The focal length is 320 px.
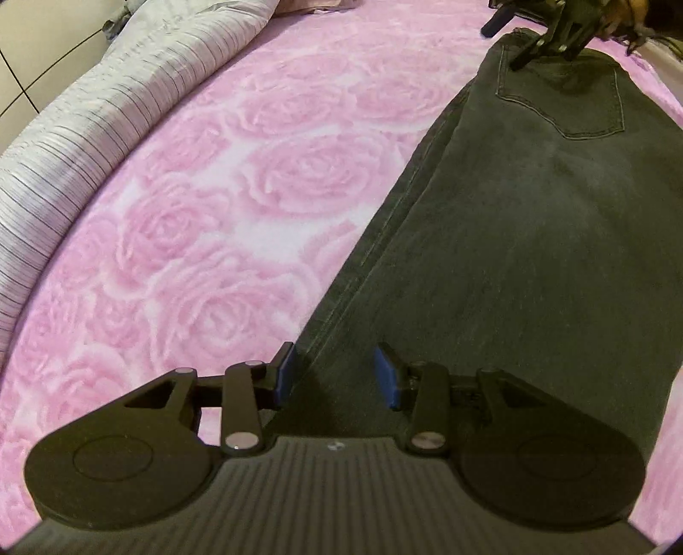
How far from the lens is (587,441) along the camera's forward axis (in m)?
0.048

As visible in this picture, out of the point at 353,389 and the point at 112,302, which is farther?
the point at 112,302

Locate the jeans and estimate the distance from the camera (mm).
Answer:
(534, 239), 152 mm

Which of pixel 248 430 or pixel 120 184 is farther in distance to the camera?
pixel 120 184

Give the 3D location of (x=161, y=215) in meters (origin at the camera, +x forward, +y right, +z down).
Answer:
(0.268, -0.170, -0.058)

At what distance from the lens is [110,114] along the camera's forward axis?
311mm

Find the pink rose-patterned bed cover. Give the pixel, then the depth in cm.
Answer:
(239, 179), 26.9 cm

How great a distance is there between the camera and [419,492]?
46 millimetres

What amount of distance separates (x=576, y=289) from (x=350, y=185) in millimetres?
173

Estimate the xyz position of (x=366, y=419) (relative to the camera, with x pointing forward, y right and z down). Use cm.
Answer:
(13.5, 1.1, 6.4)

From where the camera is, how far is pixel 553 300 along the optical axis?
0.135 m

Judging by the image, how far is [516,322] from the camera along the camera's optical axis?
0.136m

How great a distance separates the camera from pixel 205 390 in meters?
0.088

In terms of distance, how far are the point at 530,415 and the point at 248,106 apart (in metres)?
0.408

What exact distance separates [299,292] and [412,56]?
36.9 cm

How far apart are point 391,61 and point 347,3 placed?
45.2cm

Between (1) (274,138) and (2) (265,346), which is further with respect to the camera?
(1) (274,138)

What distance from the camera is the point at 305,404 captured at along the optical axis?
0.467ft

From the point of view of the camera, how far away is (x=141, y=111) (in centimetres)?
34.9
